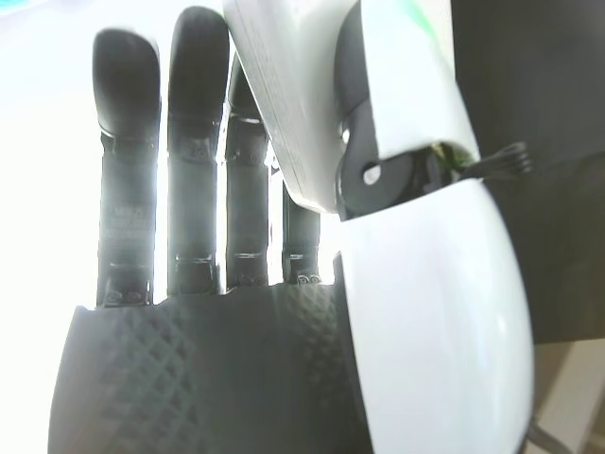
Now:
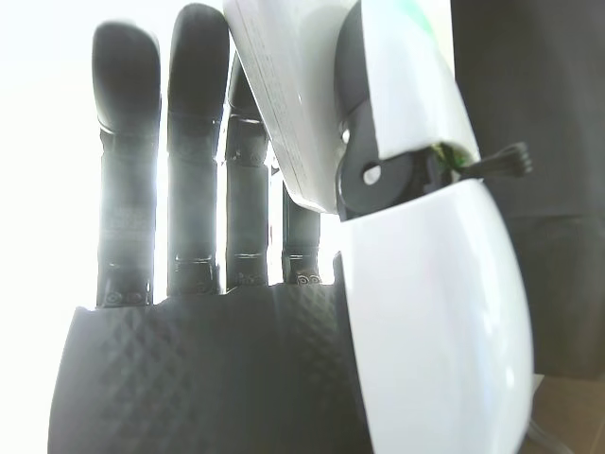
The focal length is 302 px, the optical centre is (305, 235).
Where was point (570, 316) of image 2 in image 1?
out of view
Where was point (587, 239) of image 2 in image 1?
out of view
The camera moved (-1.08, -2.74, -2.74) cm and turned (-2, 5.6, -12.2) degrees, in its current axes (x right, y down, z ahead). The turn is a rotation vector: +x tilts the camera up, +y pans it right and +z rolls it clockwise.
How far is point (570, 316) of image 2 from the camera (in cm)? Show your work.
Same point in image 1: out of view, so can't triangulate
Depth ~ 69.1 cm
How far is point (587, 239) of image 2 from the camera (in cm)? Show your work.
Same point in image 1: out of view, so can't triangulate
Depth ~ 61.0 cm
